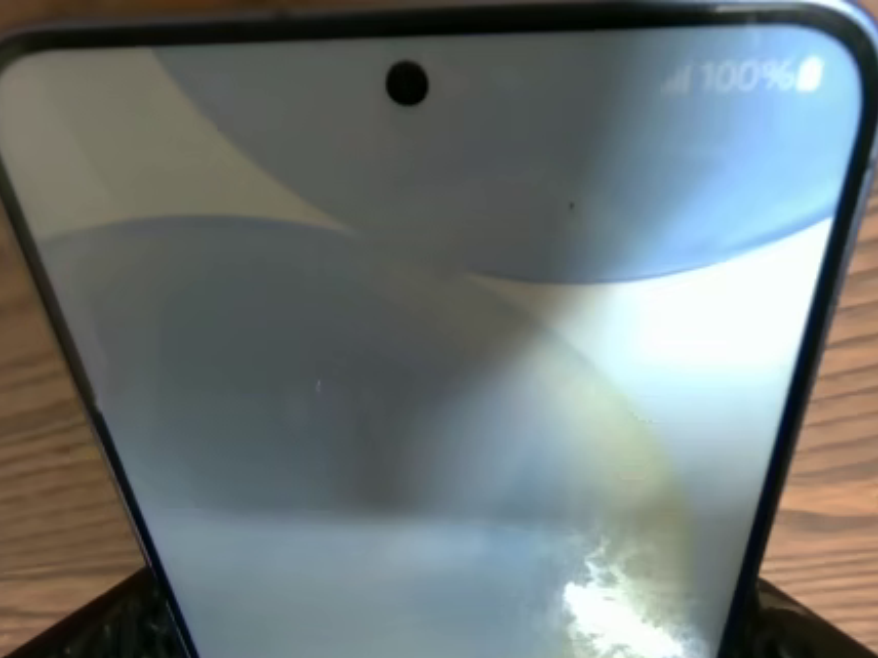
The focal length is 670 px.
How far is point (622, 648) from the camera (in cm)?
8.7
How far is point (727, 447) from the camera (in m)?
0.07
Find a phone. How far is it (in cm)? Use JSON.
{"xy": [437, 242], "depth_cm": 6.3}
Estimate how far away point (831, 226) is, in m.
0.06
